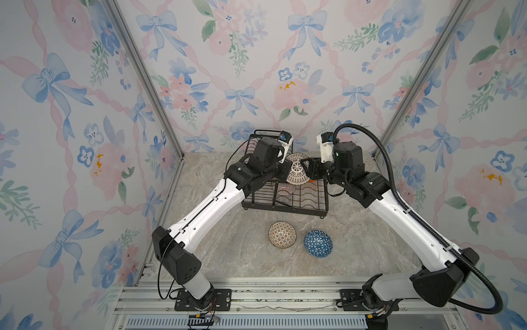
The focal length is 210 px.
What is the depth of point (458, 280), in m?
0.39
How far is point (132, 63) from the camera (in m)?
0.82
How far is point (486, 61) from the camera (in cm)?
64.4
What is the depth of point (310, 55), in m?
0.86
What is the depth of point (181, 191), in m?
1.06
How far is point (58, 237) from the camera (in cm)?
52.3
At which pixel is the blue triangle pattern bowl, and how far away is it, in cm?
(317, 242), 88.3 cm
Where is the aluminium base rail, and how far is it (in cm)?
(235, 305), 74.4 cm
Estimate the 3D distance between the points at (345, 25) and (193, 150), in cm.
96.8
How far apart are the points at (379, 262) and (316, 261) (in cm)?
26.1
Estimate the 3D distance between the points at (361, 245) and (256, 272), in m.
0.47
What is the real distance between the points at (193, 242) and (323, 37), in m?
0.86
